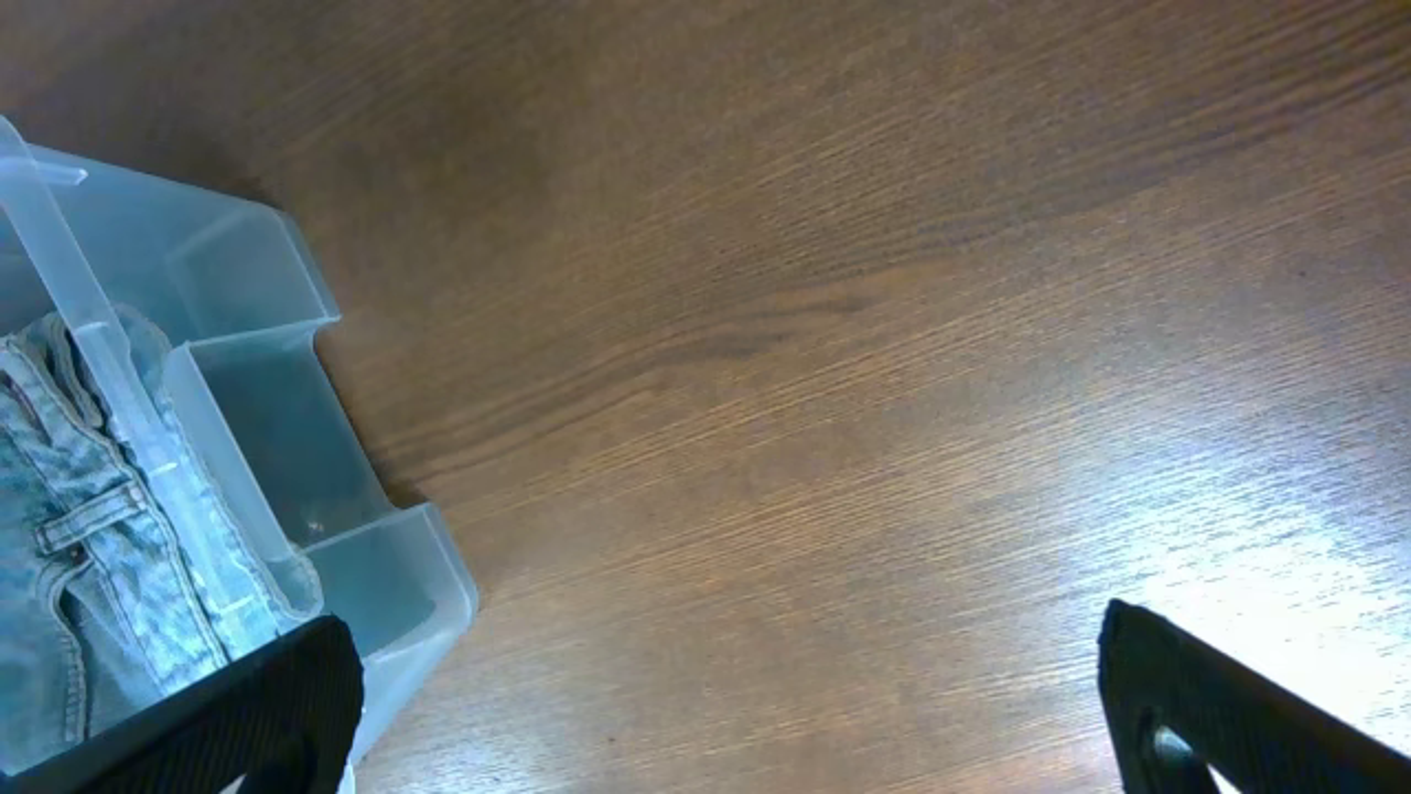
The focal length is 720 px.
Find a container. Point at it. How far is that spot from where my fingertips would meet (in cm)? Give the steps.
Where the fingertips would meet: at (697, 657), depth ~ 9.5 cm
Container: at (128, 239), depth ~ 31.0 cm
Ahead = object depth - fingertip depth = 31.0 - 9.5 = 21.5 cm
Right of the fingertips ~ -24.9 cm
Down from the fingertips ~ -10.3 cm
Distance = sqrt(ahead**2 + right**2 + down**2) = sqrt(21.5**2 + (-24.9)**2 + (-10.3)**2) = 34.5 cm
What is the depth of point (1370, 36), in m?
0.260
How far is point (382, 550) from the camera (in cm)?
33.7
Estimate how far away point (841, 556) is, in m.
0.331
